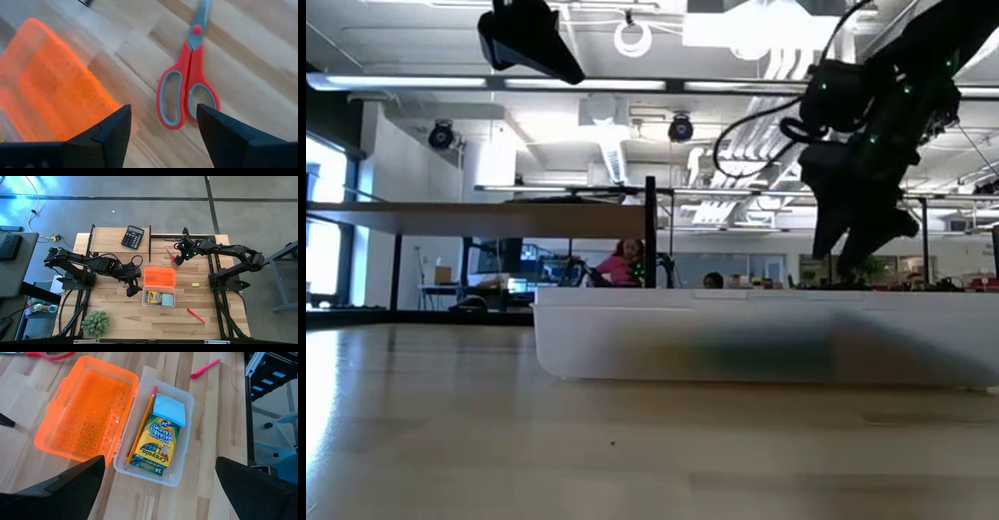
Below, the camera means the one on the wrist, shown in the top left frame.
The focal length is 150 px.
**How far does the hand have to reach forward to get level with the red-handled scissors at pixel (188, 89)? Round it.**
Counting only the direction the gripper points, the red-handled scissors at pixel (188, 89) is ahead of the jaw tips by 7 centimeters.

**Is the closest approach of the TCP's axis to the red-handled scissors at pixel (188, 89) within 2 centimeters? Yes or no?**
no

